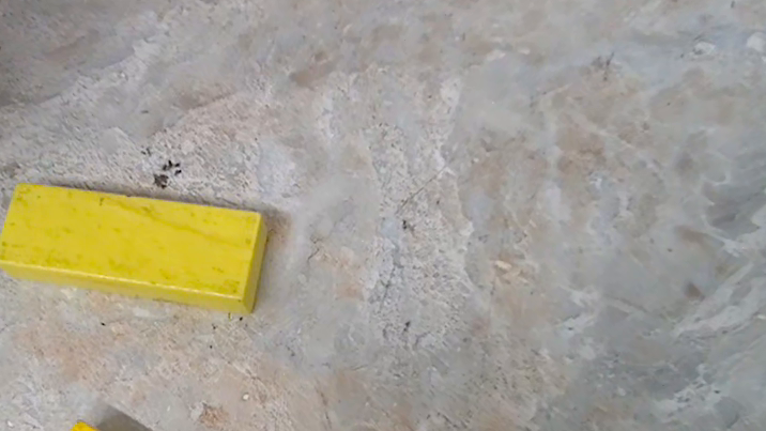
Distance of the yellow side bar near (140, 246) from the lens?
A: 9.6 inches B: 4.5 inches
A: 9.6 inches
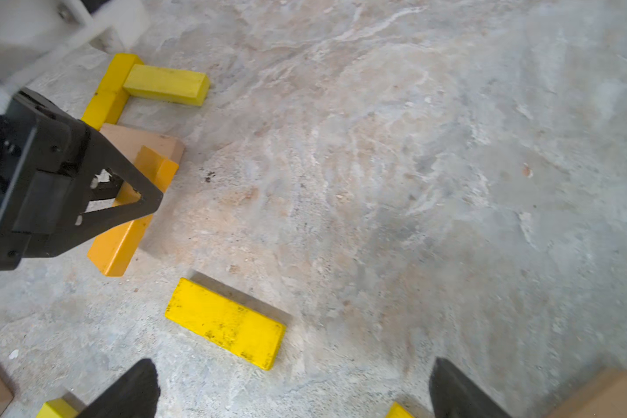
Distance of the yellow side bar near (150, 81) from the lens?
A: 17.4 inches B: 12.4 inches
B: 12.4 inches
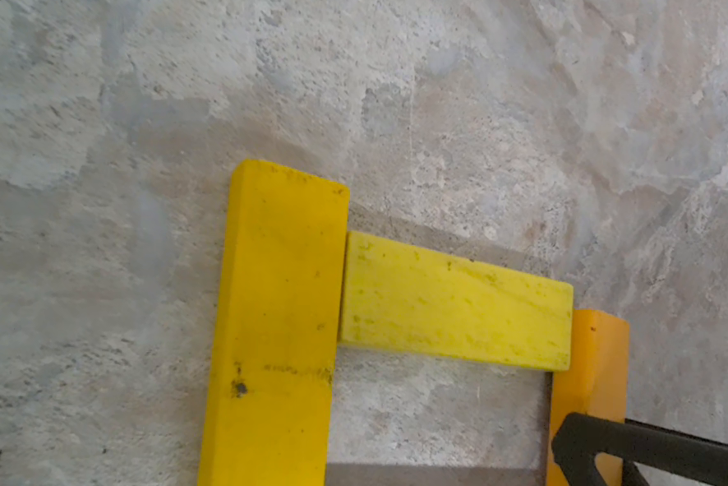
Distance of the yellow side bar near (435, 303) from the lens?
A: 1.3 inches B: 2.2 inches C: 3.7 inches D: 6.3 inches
D: 6.3 inches
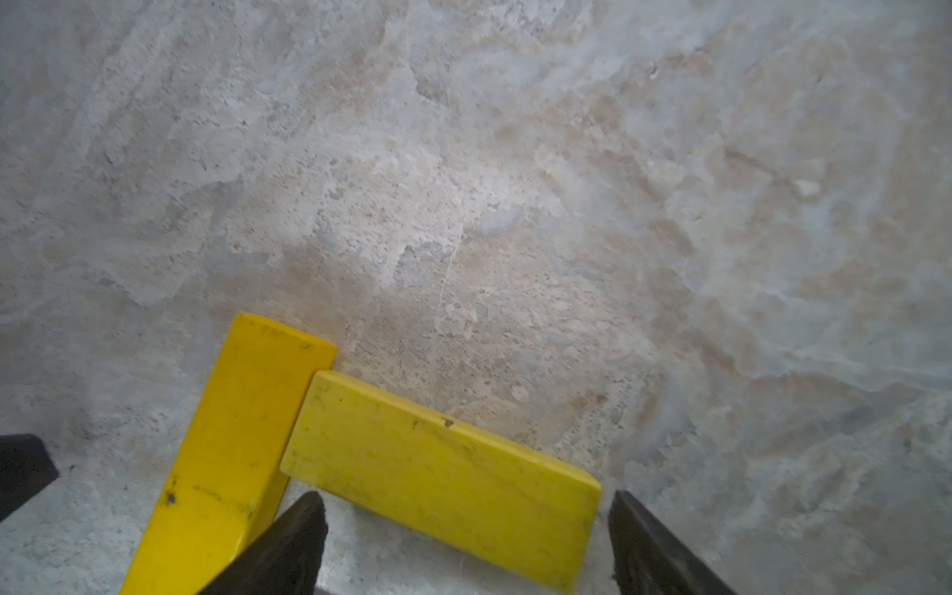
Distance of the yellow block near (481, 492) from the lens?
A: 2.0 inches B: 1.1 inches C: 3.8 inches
C: 3.8 inches
